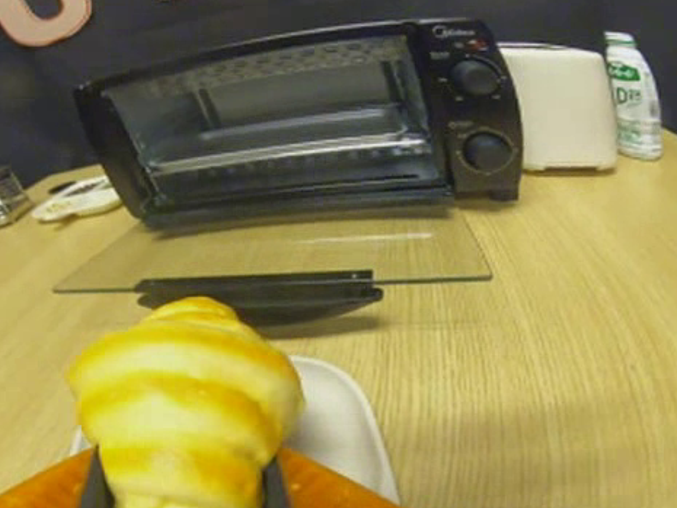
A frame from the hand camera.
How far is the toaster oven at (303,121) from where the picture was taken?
517 millimeters
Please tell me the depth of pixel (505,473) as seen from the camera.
185 millimeters
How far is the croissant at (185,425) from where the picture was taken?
110 millimeters
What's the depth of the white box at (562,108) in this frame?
403 millimeters
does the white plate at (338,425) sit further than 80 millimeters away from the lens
yep
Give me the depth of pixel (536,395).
219 millimeters
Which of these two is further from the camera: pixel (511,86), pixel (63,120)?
pixel (63,120)
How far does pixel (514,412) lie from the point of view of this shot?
212 millimeters
